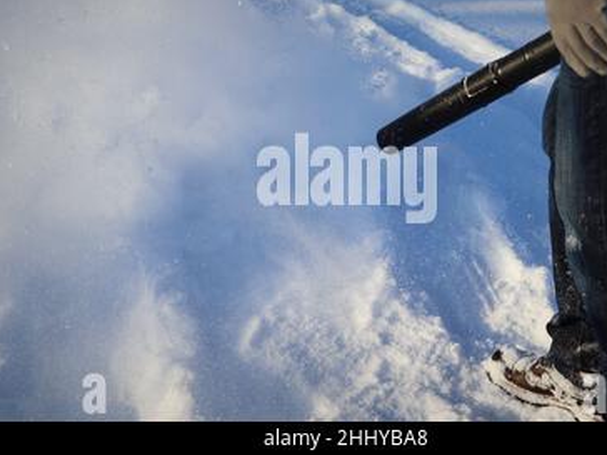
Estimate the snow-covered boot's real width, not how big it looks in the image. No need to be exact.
0.1m
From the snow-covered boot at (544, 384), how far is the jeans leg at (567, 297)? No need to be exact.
0.2m
